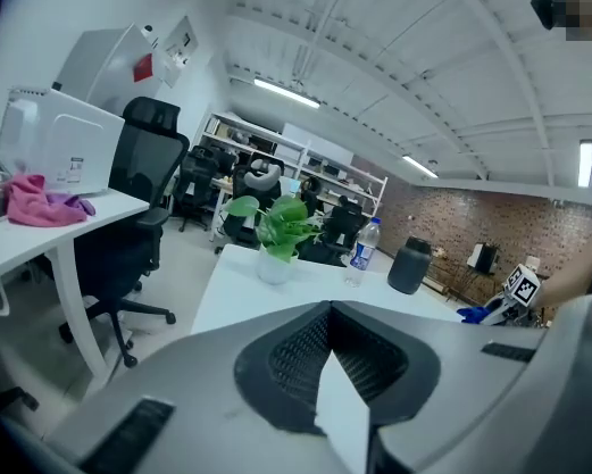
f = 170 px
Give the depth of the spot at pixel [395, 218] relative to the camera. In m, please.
4.64
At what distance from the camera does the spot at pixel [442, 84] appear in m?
1.13
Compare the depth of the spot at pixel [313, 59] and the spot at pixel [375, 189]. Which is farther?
spot at pixel [375, 189]
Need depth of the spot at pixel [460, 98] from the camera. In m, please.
1.13
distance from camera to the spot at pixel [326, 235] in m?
2.56
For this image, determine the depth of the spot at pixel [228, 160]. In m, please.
2.79
